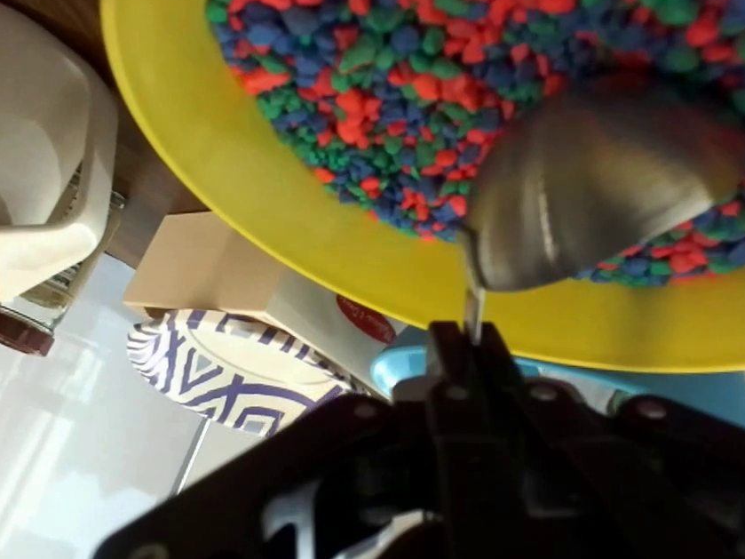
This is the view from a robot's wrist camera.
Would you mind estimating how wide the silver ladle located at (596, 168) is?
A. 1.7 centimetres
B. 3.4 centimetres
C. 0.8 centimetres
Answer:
B
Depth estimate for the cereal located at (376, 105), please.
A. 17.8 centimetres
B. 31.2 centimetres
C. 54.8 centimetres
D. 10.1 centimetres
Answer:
A
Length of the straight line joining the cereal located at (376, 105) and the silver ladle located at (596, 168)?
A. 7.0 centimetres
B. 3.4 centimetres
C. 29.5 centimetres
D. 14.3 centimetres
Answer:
A
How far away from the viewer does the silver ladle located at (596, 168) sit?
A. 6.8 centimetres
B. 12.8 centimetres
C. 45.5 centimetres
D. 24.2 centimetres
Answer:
B
